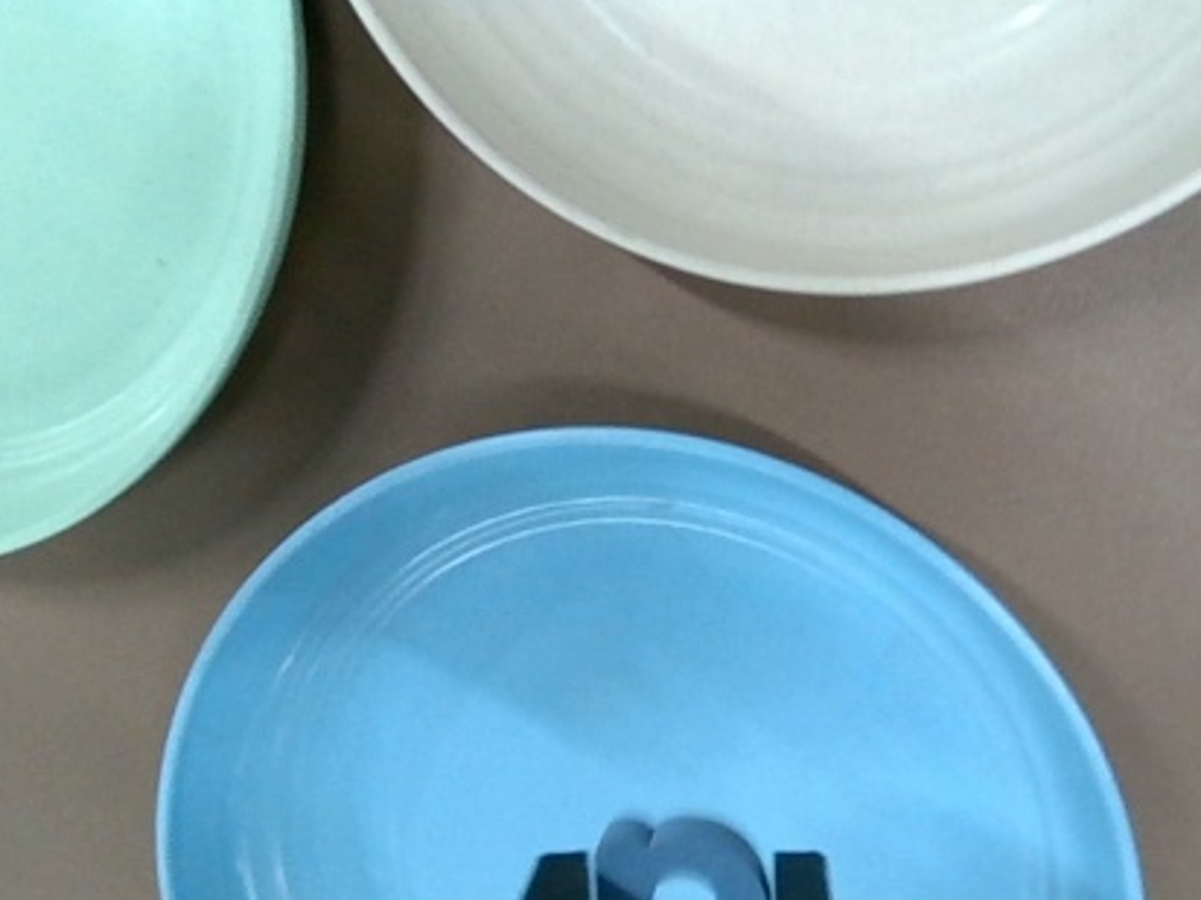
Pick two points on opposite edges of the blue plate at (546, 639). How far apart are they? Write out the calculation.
True span ≈ 17.9 cm
Edge pixels: (171, 744), (1086, 723)
Span in pixels = √((1086 - 171)² + (744 - 723)²) = 915 px
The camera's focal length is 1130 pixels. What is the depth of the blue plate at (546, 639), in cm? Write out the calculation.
Distance from the camera = focal length · true span / span in pixels = 1130 · 17.9 / 915 = 22.1 cm
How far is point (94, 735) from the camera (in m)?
0.260
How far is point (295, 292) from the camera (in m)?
0.230
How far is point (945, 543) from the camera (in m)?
0.221
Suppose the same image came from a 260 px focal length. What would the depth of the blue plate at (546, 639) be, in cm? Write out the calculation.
Distance from the camera = focal length · true span / span in pixels = 260 · 17.9 / 915 = 5.1 cm
